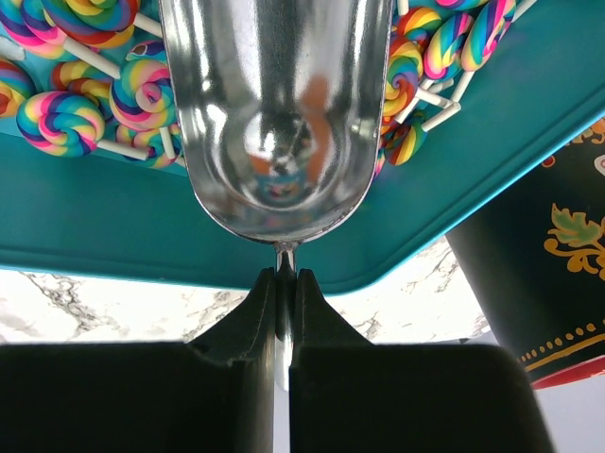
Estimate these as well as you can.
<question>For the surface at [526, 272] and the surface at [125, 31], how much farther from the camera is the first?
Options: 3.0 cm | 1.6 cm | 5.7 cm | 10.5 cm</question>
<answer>5.7 cm</answer>
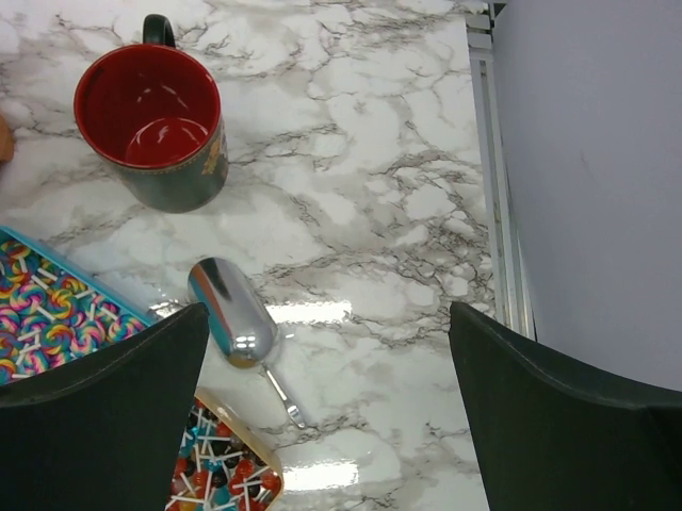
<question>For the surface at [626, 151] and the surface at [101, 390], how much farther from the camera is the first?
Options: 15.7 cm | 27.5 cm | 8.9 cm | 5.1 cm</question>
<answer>27.5 cm</answer>
